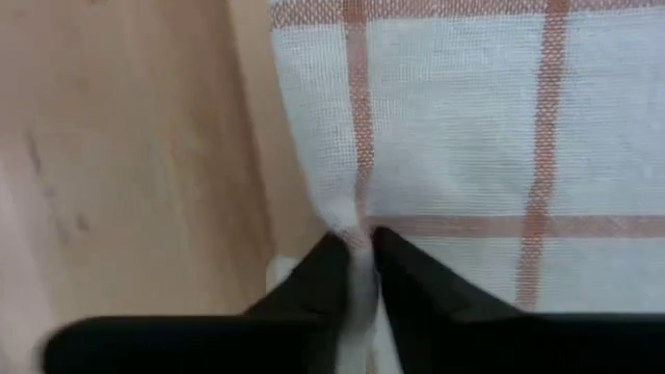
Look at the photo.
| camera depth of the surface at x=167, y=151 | 10cm. |
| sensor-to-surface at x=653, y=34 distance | 8cm. |
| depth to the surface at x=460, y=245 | 10cm. |
